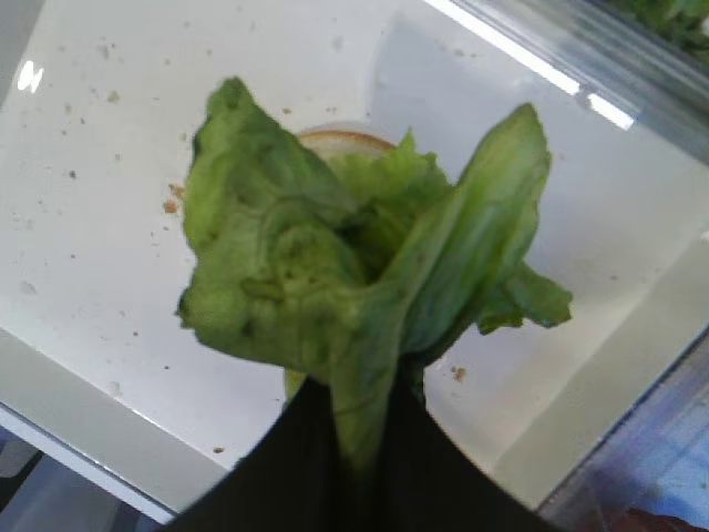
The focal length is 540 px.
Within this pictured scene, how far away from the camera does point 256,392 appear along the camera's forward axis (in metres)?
0.218

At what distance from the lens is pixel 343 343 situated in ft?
0.284

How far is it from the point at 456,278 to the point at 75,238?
0.173m

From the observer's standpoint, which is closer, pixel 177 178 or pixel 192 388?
pixel 177 178

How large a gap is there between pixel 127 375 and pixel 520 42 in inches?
7.83

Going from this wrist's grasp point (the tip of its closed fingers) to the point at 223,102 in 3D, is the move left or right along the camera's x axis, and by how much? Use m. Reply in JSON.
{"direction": "left", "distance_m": 0.024}

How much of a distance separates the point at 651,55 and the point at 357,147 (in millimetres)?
98

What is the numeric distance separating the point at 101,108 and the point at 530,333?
0.589ft

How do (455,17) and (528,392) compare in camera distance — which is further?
(528,392)

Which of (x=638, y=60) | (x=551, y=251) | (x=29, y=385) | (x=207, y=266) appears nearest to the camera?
(x=207, y=266)

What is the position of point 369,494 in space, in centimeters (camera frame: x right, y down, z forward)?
(0.2, 3.9, 8.8)

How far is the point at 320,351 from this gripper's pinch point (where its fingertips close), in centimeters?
3.4

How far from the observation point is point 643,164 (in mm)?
184

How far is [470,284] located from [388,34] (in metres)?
0.113

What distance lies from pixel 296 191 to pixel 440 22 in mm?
116

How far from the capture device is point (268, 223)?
3.54 inches

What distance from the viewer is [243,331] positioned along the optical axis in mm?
93

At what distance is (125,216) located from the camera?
21.1 centimetres

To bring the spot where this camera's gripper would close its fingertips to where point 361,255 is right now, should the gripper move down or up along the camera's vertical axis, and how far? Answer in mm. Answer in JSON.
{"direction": "up", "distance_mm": 32}

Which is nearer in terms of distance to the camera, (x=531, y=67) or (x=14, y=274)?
(x=531, y=67)

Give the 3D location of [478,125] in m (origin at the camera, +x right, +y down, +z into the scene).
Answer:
(0.041, -0.043, 0.187)

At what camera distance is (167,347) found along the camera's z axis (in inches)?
8.78

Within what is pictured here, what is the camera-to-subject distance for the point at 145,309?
8.65 inches

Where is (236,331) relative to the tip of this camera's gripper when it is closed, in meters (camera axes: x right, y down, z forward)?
(-0.021, -0.019, -0.027)

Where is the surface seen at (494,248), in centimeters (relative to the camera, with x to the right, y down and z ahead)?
(2.6, 0.0, 10.4)

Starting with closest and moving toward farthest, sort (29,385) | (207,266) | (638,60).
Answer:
(207,266)
(638,60)
(29,385)

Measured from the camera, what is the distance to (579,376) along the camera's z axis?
0.668 feet
